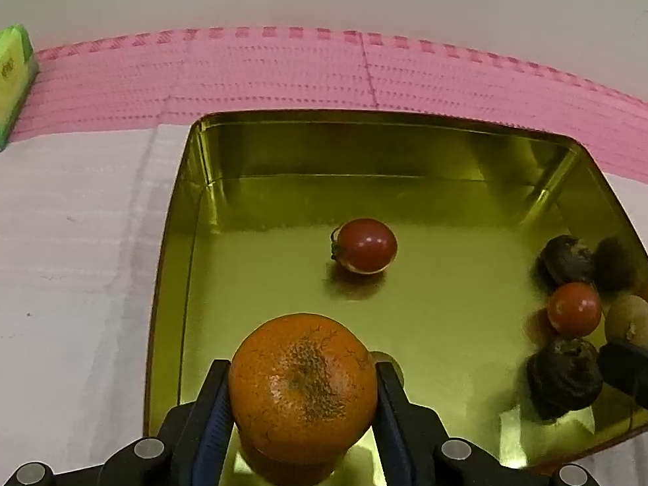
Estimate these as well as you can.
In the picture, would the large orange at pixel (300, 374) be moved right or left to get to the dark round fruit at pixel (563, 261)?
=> Right
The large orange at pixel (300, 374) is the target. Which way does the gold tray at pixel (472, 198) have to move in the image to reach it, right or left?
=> Left
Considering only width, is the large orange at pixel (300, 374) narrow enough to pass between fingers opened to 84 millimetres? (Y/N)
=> Y
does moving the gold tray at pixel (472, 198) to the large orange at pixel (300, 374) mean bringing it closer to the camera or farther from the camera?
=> Closer
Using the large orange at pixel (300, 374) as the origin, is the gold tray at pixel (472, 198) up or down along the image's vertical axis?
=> Up
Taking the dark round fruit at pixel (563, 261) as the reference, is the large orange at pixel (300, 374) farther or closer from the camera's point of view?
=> Closer
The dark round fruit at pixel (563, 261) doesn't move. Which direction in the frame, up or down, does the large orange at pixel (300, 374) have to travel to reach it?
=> Up
